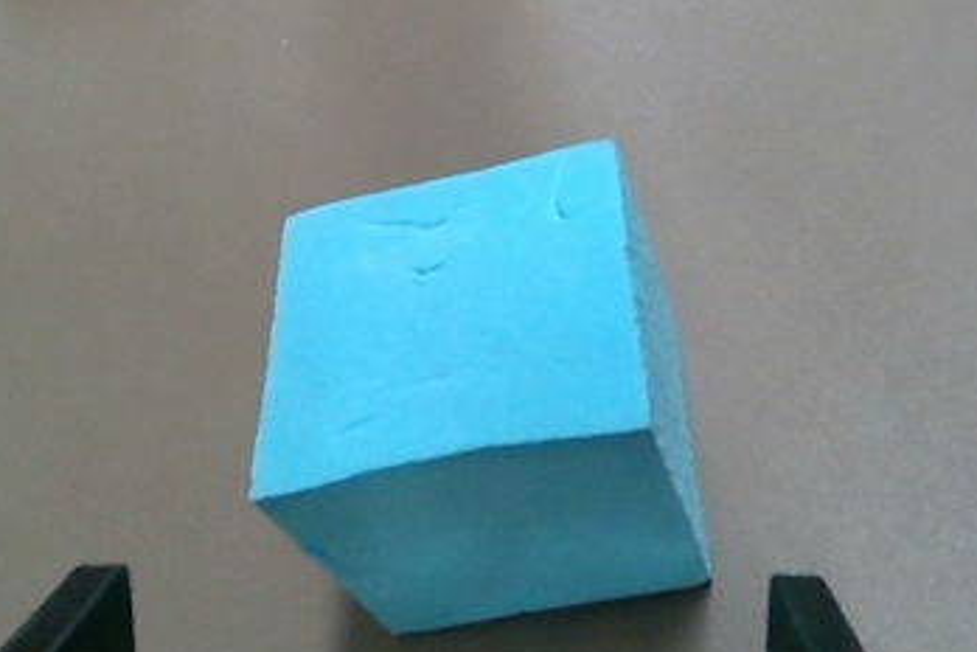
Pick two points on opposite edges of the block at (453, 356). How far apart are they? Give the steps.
True size ≈ 8.0 cm
Endpoints: (424, 182), (497, 617)
Apparent size = √((497 − 424)² + (617 − 182)²) = 441 px
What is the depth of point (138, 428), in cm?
25.3
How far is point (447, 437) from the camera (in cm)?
15.9
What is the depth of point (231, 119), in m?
0.318
